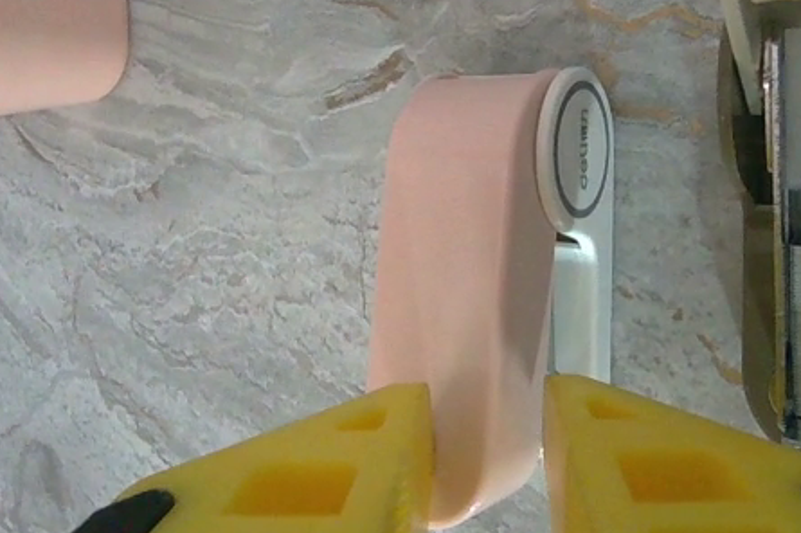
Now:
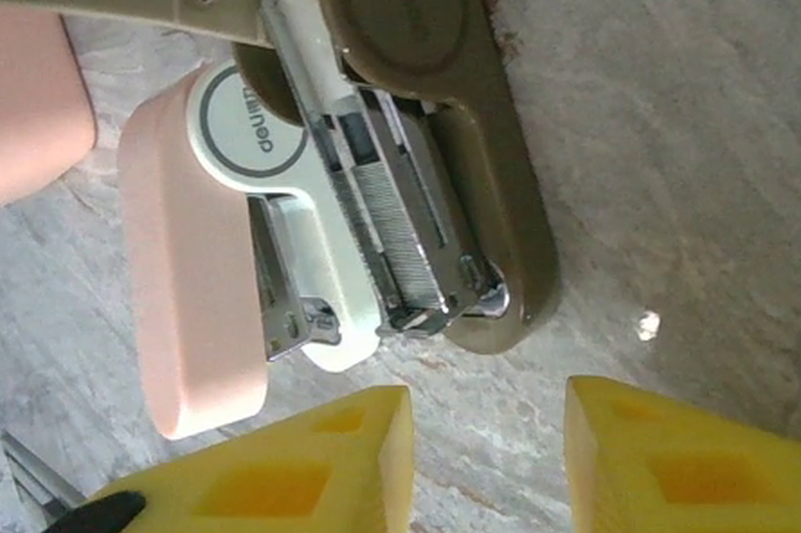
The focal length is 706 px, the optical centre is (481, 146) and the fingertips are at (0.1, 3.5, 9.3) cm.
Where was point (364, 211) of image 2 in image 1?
[778, 298]
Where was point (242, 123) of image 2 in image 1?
[575, 147]
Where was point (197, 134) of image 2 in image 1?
[548, 143]
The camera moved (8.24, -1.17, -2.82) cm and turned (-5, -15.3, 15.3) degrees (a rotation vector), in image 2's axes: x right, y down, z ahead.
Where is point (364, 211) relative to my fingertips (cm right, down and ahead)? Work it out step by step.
Same point in image 1: (778, 298)
Lens distortion: small
Without the rotation = (778, 298) rotated by (5, 15.3, -15.3) degrees = (1056, 131)
Parallax in x = 1056 − 364 = 692 px
Pixels from centre = 1056 − 481 = 575 px
Depth = (focal length × move right − pixels from centre × move ahead) ÷ parallax = (706 × 8.24 − 575 × (-2.82)) ÷ 692 = (5817.44 − (-1621.5)) ÷ 692 = 7438.94 ÷ 692 = 10.7 cm
Right of the camera = (x − centre x) × depth ÷ focal length = (364 − 481) × 10.7 ÷ 706 = -1.8 cm
Down from the camera = (y − centre y) × depth ÷ focal length = (211 − 146) × 10.7 ÷ 706 = 1.0 cm
Offset = (right, down, depth) − fingertips = (-1.8, 1.0, 10.7) − (0.1, 3.5, 9.3) = (-1.9, -2.5, 1.4) cm
Between the fingers? no
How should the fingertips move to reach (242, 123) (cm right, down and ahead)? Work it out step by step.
Same point in image 1: (575, 147)
Lens distortion: small
Without the rotation = (575, 147) rotated by (5, 15.3, -15.3) degrees = (766, 30)
Parallax in x = 766 − 242 = 524 px
Pixels from centre = 766 − 481 = 285 px
Depth = (focal length × move right − pixels from centre × move ahead) ÷ parallax = (706 × 8.24 − 285 × (-2.82)) ÷ 524 = (5817.44 − (-803.7)) ÷ 524 = 6621.14 ÷ 524 = 12.6 cm
Right of the camera = (x − centre x) × depth ÷ focal length = (242 − 481) × 12.6 ÷ 706 = -4.3 cm
Down from the camera = (y − centre y) × depth ÷ focal length = (123 − 146) × 12.6 ÷ 706 = -0.4 cm
Offset = (right, down, depth) − fingertips = (-4.3, -0.4, 12.6) − (0.1, 3.5, 9.3) = (-4.4, -3.9, 3.3) cm
Between the fingers? no
